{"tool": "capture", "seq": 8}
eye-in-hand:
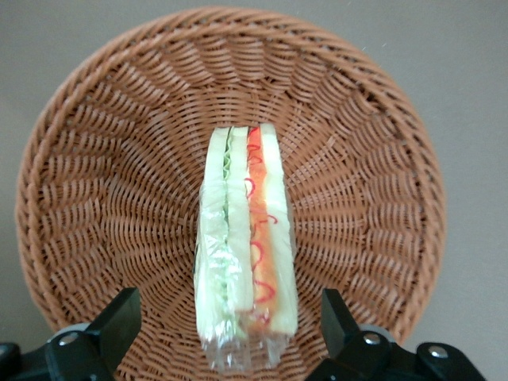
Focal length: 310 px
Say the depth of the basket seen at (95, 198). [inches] About 9.9 inches.
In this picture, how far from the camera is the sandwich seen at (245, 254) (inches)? 6.1 inches or so.
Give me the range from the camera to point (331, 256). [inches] Estimated at 10.0 inches.
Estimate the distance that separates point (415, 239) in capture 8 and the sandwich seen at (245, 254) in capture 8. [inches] About 5.2 inches apart.
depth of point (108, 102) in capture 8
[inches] Maybe 8.5 inches.
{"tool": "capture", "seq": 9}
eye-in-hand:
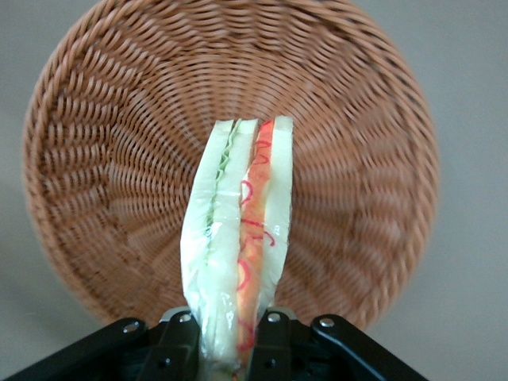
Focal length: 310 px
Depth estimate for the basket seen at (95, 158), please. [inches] The depth is 10.2 inches.
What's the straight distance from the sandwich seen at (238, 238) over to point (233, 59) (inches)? Approximately 6.5 inches.
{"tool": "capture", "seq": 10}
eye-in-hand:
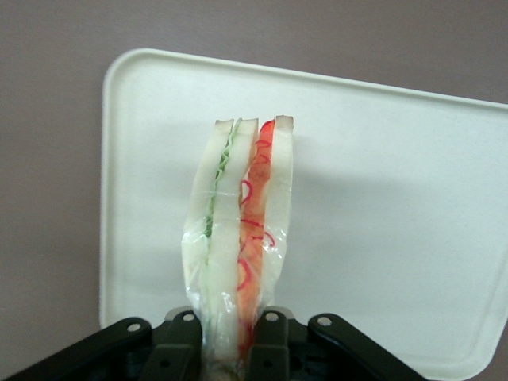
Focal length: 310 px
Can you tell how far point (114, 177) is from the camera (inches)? 10.2 inches or so.
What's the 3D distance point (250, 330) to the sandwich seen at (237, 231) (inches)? Just about 1.4 inches.
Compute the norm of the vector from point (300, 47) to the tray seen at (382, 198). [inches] It's about 5.7 inches.
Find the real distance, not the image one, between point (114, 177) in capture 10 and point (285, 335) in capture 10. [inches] They're about 8.3 inches apart.
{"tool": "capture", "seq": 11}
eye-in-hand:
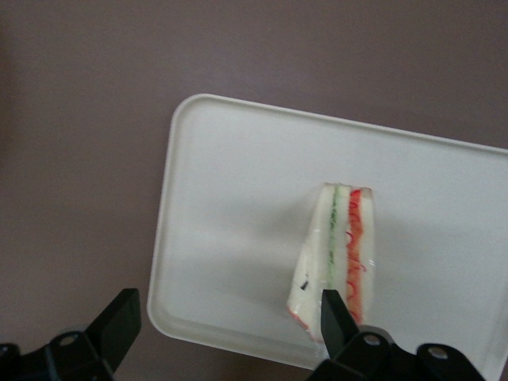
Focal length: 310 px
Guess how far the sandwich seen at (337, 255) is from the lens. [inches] It's roughly 10.8 inches from the lens.
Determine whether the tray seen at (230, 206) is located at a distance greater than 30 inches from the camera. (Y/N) N
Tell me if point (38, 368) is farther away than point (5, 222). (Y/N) N
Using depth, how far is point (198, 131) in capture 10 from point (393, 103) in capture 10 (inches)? Approximately 6.4 inches.
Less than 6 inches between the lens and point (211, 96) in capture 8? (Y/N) N
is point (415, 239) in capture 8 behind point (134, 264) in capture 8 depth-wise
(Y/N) N
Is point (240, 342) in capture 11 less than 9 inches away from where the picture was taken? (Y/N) N
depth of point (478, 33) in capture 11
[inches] Point (478, 33) in capture 11 sits about 10.9 inches away.
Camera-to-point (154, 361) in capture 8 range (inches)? Depth: 9.6 inches.
